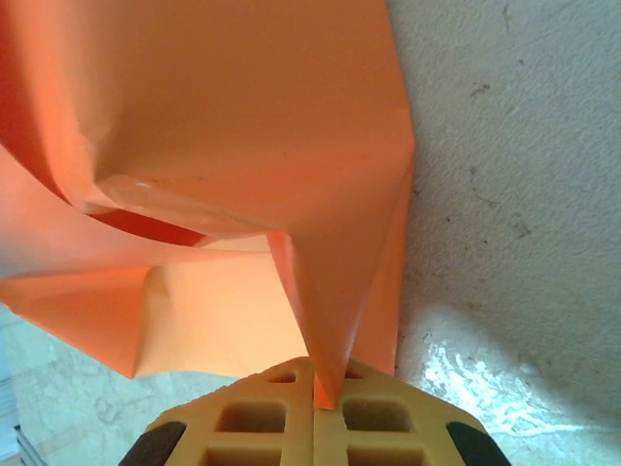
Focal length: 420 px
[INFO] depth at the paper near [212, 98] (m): 0.074
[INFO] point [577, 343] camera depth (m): 0.084
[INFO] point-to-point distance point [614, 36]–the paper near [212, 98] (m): 0.072
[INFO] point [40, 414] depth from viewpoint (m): 0.459
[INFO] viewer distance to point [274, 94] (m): 0.080
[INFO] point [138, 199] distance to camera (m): 0.067
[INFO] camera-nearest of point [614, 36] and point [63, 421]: point [614, 36]
